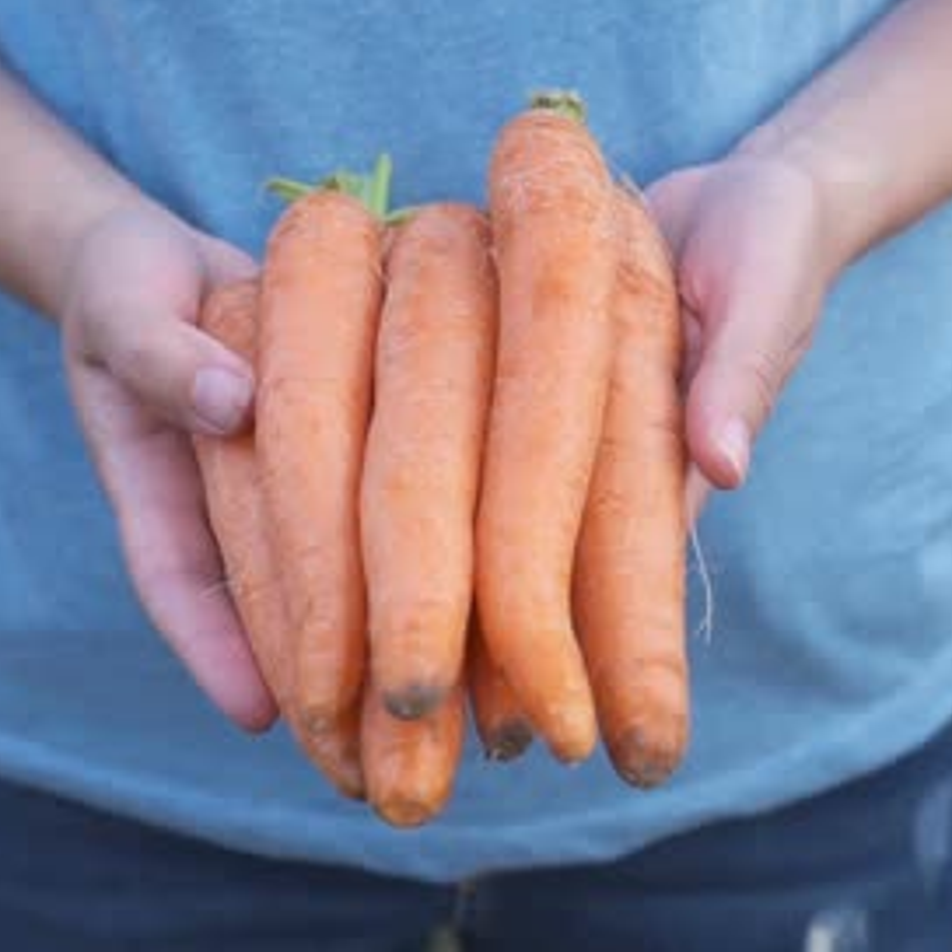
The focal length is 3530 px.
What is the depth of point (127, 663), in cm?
104.9
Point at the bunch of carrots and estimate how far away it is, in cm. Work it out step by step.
Position in the image: (463, 470)
Edges: (435, 813), (533, 99)
Size in the image = sqrt((533 - 435)^2 + (813 - 99)^2) = 721 px
Physical size: about 20.4 cm
Depth = focal length * physical size / size in the image = 3530 * 20.4 / 721 = 99.9 cm
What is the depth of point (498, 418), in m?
1.020
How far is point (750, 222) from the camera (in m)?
0.956
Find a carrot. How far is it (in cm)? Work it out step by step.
Position in the image: (547, 404)
Edges: (554, 96), (554, 754)
Size in the image = 754 - 96 = 658 px
Physical size: about 18.8 cm
Depth = focal length * physical size / size in the image = 3530 * 18.8 / 658 = 100.9 cm
